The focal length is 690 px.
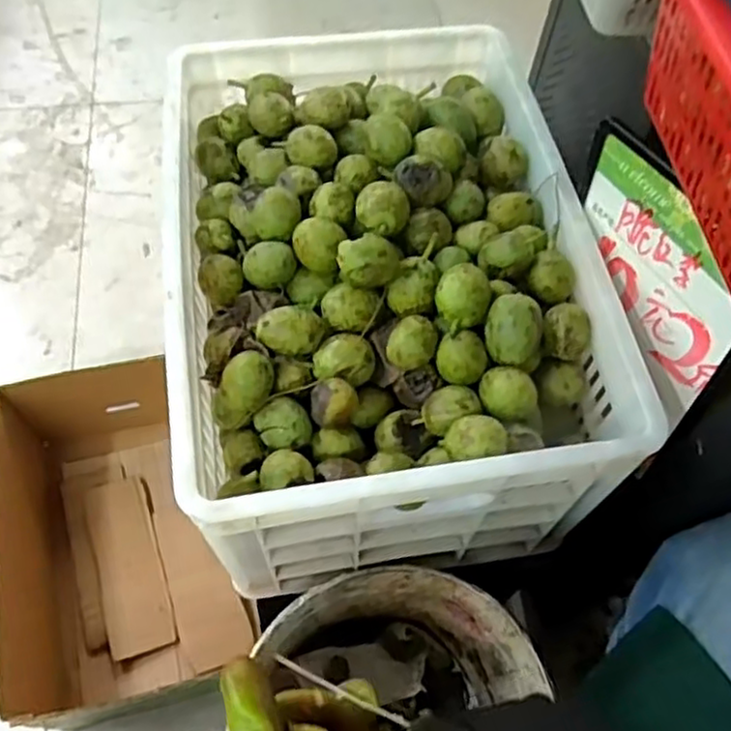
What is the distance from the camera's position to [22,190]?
131.2cm

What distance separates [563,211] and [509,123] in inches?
6.19

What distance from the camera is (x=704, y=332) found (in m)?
0.55

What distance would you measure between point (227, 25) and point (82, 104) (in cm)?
39.5

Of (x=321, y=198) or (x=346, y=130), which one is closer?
(x=321, y=198)

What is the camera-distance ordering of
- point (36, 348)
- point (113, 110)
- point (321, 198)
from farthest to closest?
point (113, 110)
point (36, 348)
point (321, 198)

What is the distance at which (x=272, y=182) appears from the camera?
678 mm

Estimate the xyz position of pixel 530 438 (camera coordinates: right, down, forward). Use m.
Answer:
(0.132, 0.058, 0.553)

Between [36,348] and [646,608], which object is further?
[36,348]

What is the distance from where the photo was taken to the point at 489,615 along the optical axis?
68.8 cm

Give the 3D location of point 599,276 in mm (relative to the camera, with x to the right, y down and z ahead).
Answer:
(199, -76, 590)

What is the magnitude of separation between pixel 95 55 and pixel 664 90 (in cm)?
144.6

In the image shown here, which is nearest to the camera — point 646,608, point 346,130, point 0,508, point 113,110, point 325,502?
point 325,502

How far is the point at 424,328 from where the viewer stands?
0.58 m

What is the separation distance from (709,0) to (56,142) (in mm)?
1340

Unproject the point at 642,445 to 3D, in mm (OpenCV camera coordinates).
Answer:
(208, 60, 519)

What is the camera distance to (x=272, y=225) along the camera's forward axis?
2.021 ft

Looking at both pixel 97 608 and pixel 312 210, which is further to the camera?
pixel 97 608

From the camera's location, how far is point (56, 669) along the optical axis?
2.865 feet

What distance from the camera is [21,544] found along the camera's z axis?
873mm

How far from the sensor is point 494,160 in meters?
0.69

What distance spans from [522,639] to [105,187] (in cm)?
111.4

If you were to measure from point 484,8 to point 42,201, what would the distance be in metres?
1.32
